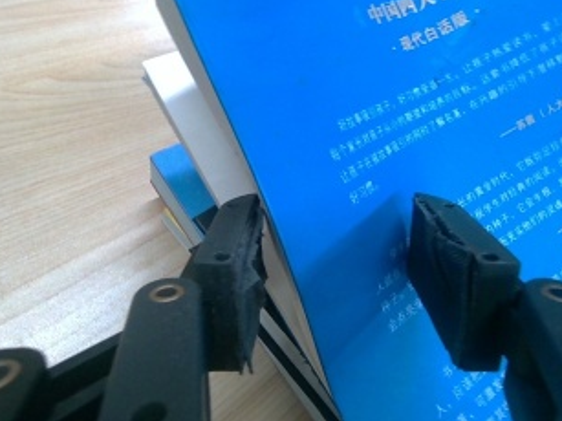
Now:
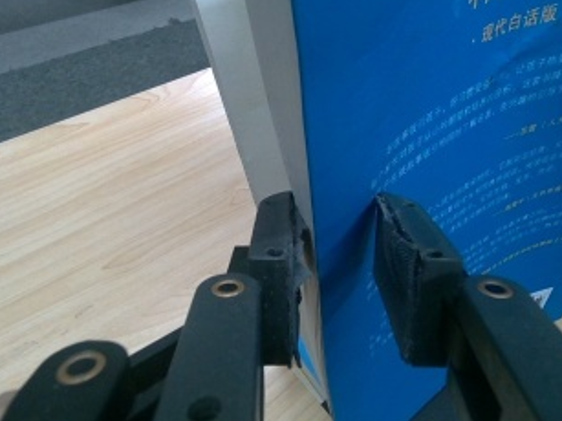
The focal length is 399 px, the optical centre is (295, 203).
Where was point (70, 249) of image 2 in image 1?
out of view
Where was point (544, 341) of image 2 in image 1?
on the gripper
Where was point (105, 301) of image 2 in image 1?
out of view
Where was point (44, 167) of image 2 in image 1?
out of view
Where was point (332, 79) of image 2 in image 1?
moved
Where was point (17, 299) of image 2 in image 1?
out of view
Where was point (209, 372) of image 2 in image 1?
on the gripper
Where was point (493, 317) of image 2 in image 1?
on the gripper
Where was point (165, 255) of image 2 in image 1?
out of view
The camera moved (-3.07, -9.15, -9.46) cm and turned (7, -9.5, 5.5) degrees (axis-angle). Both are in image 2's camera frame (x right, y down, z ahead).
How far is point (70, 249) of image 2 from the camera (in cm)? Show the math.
Same point in image 1: out of view, so can't triangulate
Depth by eye ≈ 33.9 cm
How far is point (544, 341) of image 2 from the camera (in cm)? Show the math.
Same point in image 1: it moves with the camera, so can't triangulate
Depth by eye ≈ 5.4 cm
